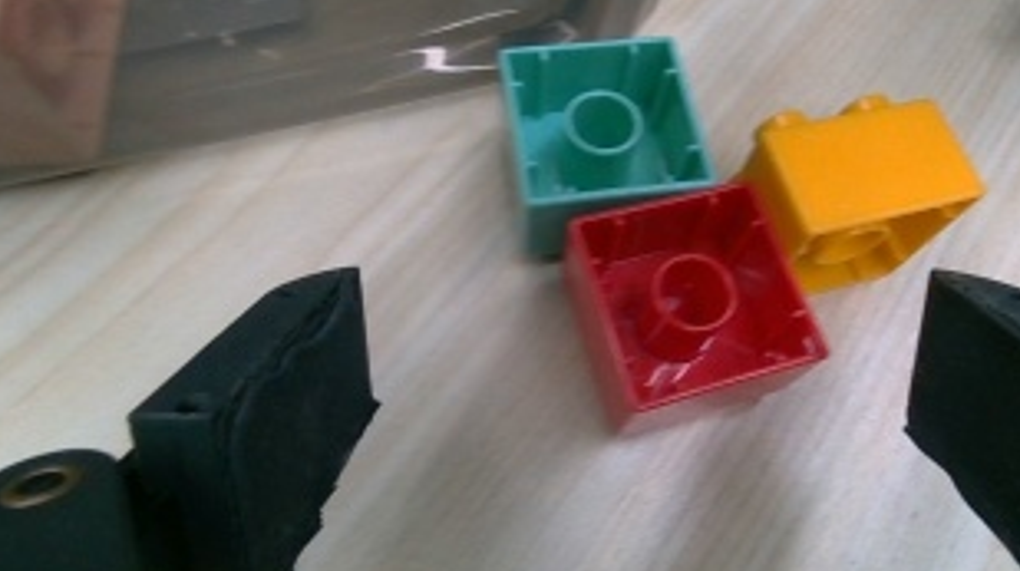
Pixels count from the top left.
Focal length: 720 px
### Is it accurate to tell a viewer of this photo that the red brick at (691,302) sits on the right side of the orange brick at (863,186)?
no

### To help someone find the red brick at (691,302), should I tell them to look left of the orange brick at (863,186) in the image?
yes

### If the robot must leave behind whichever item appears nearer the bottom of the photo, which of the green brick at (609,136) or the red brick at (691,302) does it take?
the green brick

